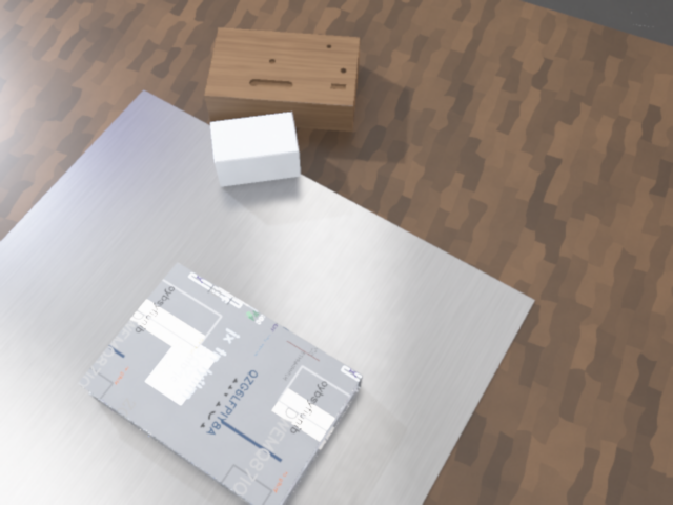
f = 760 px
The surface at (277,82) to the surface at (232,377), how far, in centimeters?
28.7
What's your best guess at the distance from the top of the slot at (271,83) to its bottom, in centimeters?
0.4
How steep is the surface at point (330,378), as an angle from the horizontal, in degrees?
0
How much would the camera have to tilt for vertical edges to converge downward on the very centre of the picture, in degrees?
27
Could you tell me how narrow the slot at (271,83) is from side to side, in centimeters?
0.9
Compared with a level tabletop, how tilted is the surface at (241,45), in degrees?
0
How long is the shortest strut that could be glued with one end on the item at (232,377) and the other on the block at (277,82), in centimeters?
16.8
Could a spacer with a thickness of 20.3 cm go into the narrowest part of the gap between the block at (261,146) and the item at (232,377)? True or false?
false
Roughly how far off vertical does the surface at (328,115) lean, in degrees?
0
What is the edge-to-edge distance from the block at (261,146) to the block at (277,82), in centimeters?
1.3
